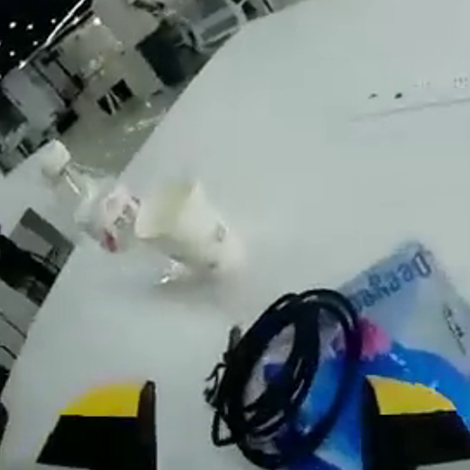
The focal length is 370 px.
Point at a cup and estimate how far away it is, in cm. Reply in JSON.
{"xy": [177, 222], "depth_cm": 27.6}
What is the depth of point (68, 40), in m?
4.434
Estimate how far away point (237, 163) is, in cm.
43.9
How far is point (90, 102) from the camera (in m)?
4.842
